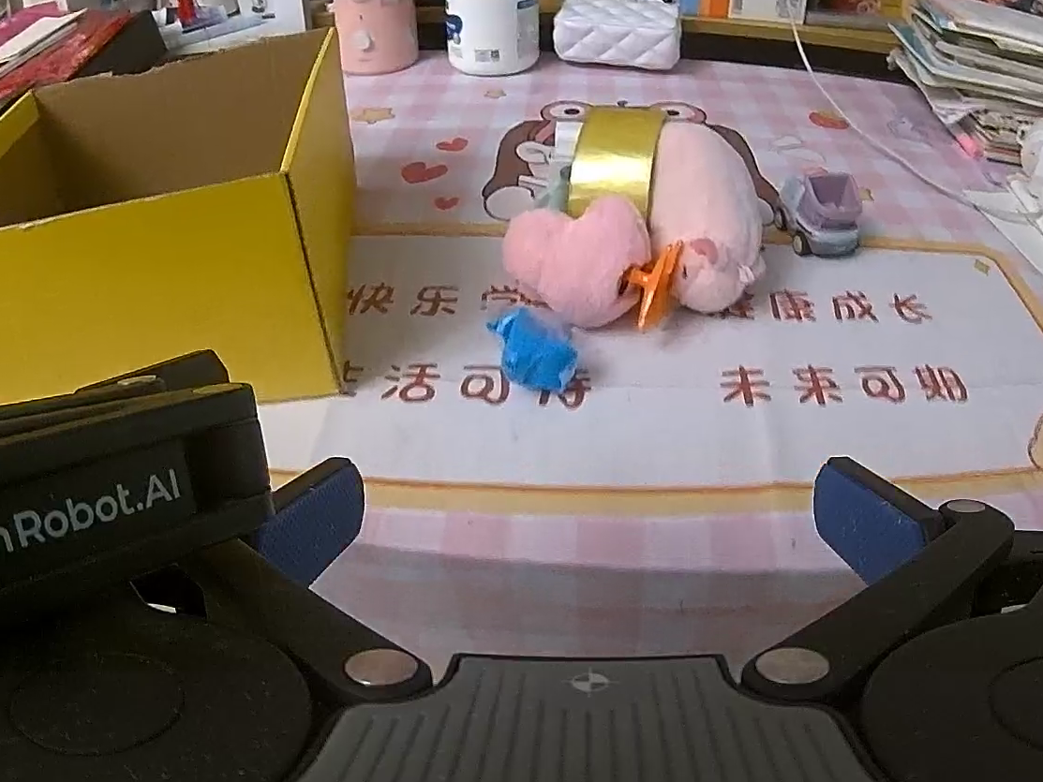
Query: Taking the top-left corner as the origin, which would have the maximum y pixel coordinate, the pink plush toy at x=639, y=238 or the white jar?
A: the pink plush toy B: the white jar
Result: A
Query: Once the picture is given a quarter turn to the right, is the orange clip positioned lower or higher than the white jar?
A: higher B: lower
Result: B
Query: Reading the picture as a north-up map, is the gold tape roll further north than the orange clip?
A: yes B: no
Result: A
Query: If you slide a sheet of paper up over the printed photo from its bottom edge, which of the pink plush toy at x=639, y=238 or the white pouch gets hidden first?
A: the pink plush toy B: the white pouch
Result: A
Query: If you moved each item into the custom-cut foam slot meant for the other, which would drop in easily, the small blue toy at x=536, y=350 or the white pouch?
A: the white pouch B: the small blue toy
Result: B
